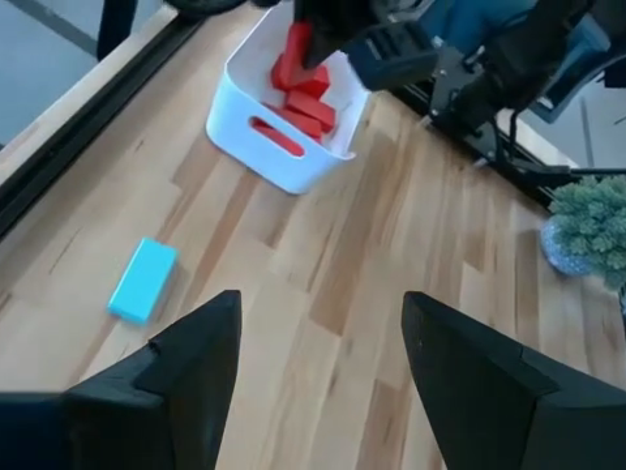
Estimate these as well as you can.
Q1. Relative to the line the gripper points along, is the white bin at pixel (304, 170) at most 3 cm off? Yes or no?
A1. Yes

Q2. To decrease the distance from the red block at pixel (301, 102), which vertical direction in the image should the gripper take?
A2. Up

